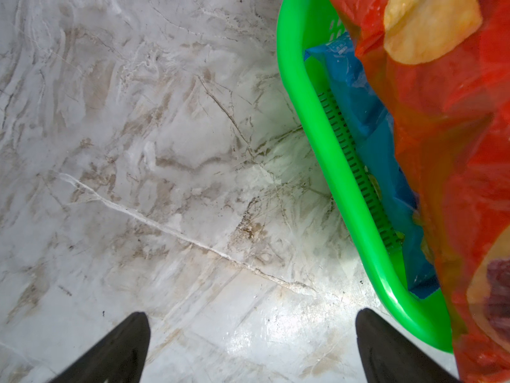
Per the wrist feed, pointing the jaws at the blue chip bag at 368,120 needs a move up.
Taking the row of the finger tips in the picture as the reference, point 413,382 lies below it.
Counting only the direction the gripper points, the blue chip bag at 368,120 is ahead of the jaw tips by 10.5 centimetres.
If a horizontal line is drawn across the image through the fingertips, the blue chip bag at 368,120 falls above it.
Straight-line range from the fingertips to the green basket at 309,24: 18.2 centimetres.
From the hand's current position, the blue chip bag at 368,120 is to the right.
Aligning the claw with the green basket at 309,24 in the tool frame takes 4.2 centimetres to the right and 12.2 centimetres up.
